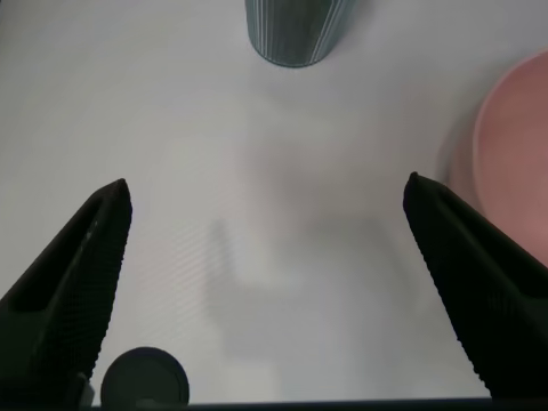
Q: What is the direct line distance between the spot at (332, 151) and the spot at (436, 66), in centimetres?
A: 10.7
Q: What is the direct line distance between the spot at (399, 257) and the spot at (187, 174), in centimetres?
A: 15.8
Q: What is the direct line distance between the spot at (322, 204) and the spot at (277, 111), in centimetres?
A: 7.7
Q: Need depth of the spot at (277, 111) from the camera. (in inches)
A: 10.8
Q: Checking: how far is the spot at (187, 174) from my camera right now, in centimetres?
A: 26.1
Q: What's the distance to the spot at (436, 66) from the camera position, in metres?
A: 0.293
